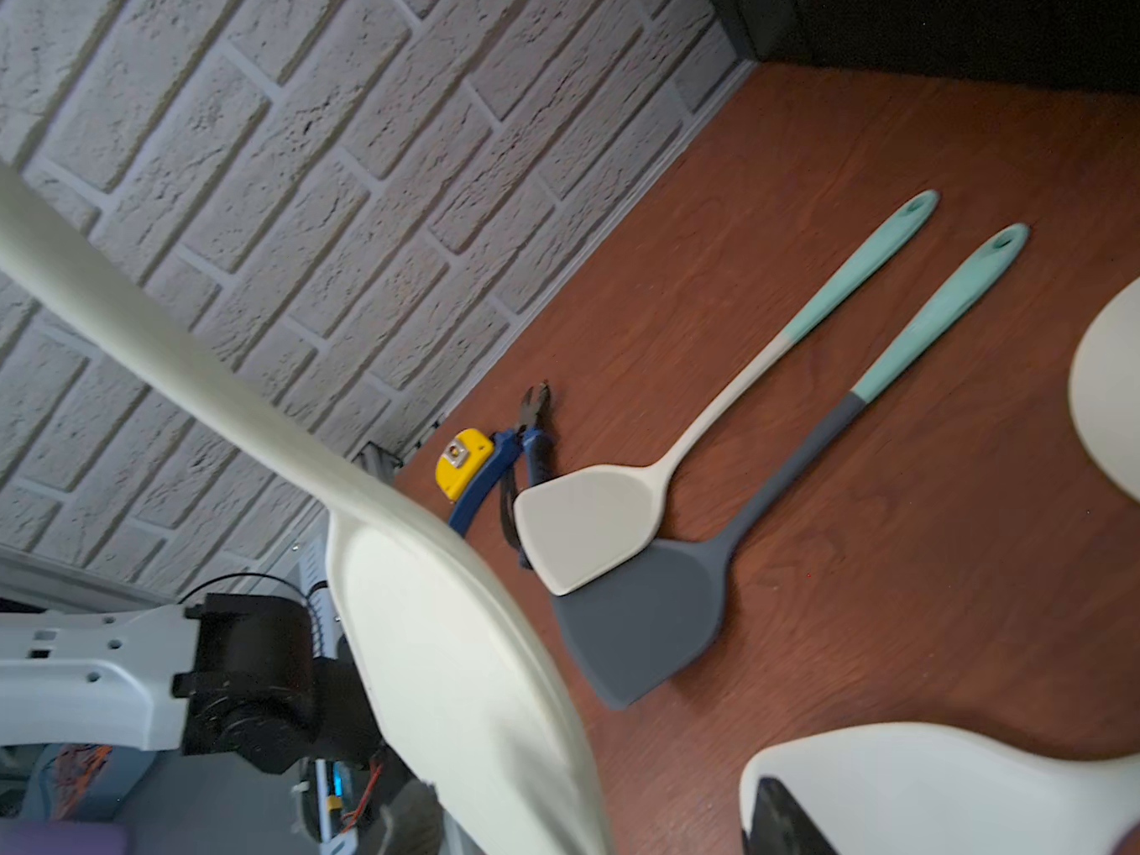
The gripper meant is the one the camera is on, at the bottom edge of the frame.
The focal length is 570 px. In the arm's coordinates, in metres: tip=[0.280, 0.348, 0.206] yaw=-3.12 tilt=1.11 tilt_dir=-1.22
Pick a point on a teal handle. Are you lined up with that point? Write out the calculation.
Teal handle: pixel (989, 262)
Spot straight below the gripper: (854, 847)
Error right in the image: about 0.121 m
Error up in the image: about 0.240 m
Image right, in the arm's axes = (cos(yaw), sin(yaw)) = (cos(-3.12), sin(-3.12)) = (-1.000, -0.022)
Image up, in the arm's axes = (-sin(yaw), cos(yaw)) = (0.022, -1.000)
Move = error right * image right + error up * image up = 0.121 * (-1.000, -0.022) + 0.240 * (0.022, -1.000) = (-0.116, -0.243) m
Goal = tip + move = (0.280, 0.348) + (-0.116, -0.243) = (0.164, 0.105) m
Distance to move = sqrt((-0.116)^2 + (-0.243)^2) = 0.269 m
Lined up (within 0.02 m)? 0.269 >= 0.02, so no
